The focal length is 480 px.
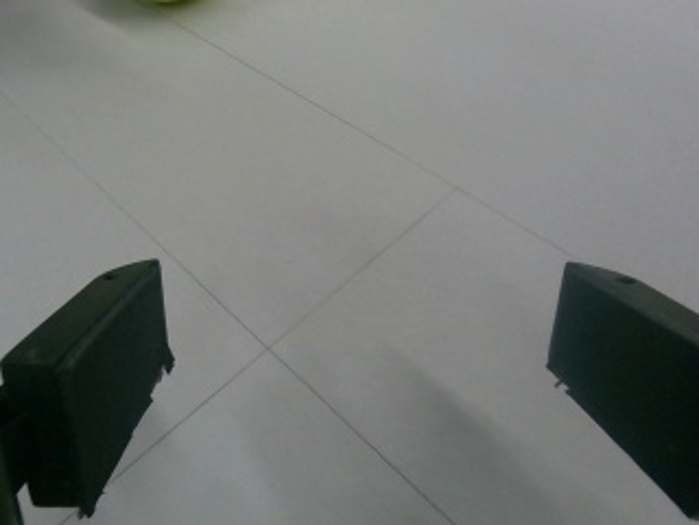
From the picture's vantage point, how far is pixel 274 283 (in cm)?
14.7

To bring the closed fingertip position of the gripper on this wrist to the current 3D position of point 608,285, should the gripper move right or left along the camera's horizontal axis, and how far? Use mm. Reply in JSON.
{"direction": "right", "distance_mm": 42}

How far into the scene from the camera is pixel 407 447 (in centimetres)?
11.9

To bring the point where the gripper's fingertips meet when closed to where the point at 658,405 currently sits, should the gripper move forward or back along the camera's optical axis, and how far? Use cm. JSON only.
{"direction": "back", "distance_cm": 4.1}

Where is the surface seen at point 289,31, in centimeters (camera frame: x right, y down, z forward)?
(-3.1, -11.8, 24.1)

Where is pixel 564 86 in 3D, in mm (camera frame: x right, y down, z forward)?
(99, -82, 227)

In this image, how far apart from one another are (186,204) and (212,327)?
52mm

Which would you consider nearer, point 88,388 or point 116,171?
point 88,388

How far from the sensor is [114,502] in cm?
10.5

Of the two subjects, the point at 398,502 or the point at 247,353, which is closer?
the point at 398,502

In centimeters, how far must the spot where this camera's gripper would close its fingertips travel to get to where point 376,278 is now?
3.8

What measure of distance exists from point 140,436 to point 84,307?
0.056 m

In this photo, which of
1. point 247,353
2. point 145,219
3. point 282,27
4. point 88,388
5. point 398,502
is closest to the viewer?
point 88,388

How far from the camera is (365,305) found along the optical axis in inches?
5.68

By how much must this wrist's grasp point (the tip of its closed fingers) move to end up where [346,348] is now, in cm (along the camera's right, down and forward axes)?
(-0.1, 1.8, 2.2)

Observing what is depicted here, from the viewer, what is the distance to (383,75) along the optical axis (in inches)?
8.75

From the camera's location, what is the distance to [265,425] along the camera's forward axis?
0.391ft

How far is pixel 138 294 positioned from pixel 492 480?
92 millimetres

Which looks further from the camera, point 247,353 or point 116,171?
point 116,171

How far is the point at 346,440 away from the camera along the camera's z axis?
0.119 metres

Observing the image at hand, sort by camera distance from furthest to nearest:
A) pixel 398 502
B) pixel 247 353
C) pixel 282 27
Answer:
pixel 282 27
pixel 247 353
pixel 398 502

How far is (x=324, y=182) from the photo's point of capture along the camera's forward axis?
0.575 feet

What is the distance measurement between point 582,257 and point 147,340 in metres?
0.138

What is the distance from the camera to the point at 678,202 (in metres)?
0.183

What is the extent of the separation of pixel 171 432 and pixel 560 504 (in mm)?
95

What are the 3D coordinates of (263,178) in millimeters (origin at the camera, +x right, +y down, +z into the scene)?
(-32, -31, 175)

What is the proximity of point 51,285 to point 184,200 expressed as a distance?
5.1cm
